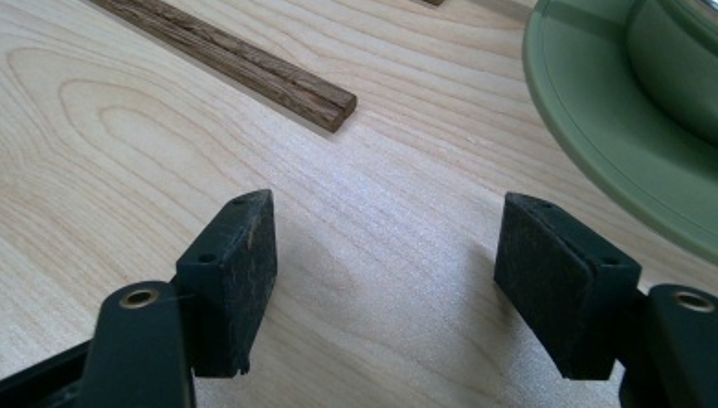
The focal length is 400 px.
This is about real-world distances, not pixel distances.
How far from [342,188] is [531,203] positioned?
0.177 ft

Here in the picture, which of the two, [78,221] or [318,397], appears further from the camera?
[78,221]

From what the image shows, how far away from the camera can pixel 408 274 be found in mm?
106

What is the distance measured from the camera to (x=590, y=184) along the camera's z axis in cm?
12.1

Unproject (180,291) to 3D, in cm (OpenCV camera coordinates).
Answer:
(-2.9, 1.4, 6.4)

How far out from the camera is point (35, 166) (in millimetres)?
122

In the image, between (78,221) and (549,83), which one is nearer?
(78,221)

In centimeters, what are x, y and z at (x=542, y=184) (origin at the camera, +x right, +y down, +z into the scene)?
(5.6, -0.6, 12.1)

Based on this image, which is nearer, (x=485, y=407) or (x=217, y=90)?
(x=485, y=407)

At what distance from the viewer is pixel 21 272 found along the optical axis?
10.5cm

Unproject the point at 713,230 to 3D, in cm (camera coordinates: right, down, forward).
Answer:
(9.8, 0.7, 11.0)

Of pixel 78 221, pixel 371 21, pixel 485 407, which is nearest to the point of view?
pixel 485 407

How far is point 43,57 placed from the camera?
146mm

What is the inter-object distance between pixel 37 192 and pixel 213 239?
0.085m

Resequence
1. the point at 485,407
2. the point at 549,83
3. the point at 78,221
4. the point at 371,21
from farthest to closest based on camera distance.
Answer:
the point at 371,21 > the point at 549,83 > the point at 78,221 > the point at 485,407

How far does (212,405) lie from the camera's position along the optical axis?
9.0 cm

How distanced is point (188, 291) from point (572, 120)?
12.3 centimetres

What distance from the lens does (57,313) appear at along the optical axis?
0.327 ft

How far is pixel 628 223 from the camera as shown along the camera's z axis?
11.5 cm

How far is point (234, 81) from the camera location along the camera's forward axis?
141 mm

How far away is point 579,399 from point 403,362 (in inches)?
1.62

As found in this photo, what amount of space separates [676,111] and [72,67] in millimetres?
204

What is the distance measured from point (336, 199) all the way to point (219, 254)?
55 mm
